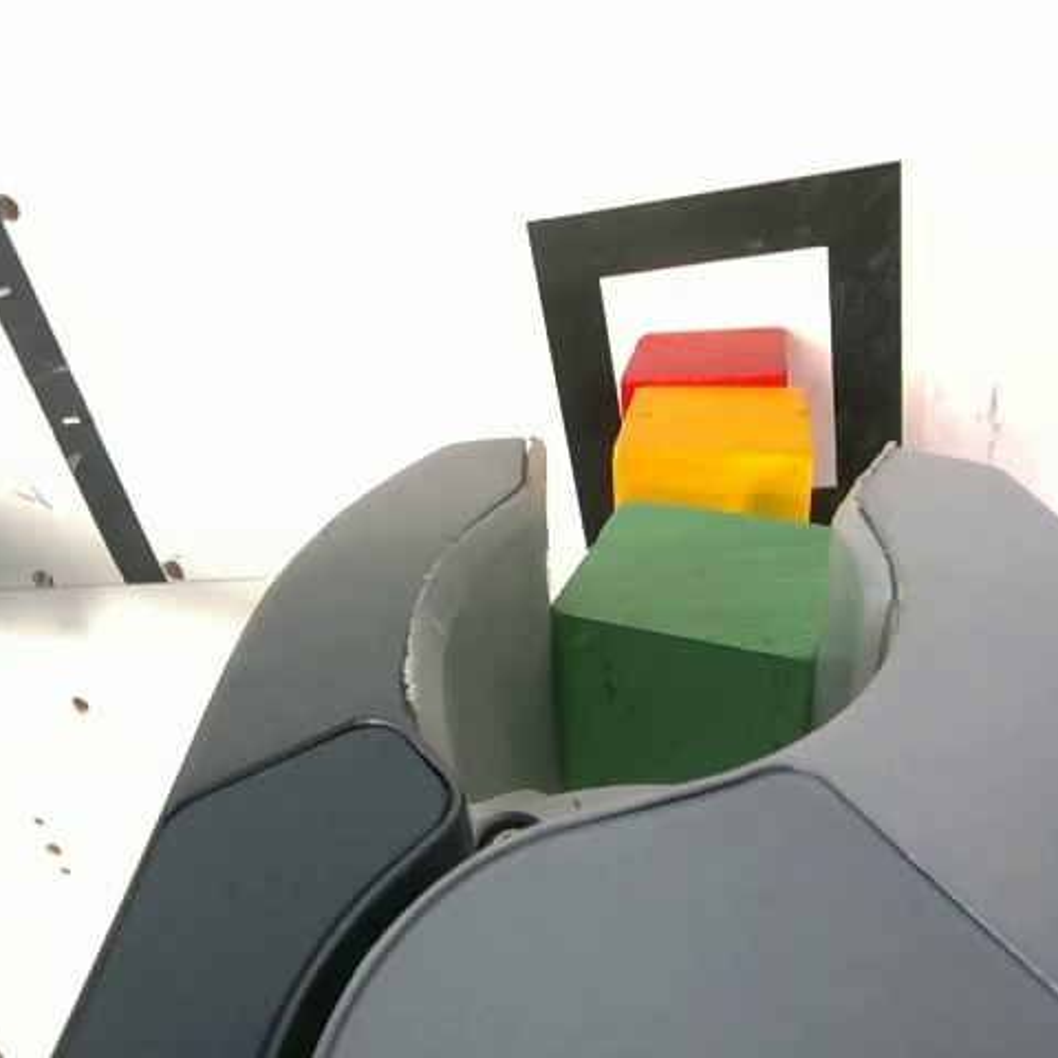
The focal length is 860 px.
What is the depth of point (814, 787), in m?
0.061
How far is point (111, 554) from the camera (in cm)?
33.5
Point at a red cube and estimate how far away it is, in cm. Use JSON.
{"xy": [691, 358], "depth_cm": 22.3}
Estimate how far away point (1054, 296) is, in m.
0.218
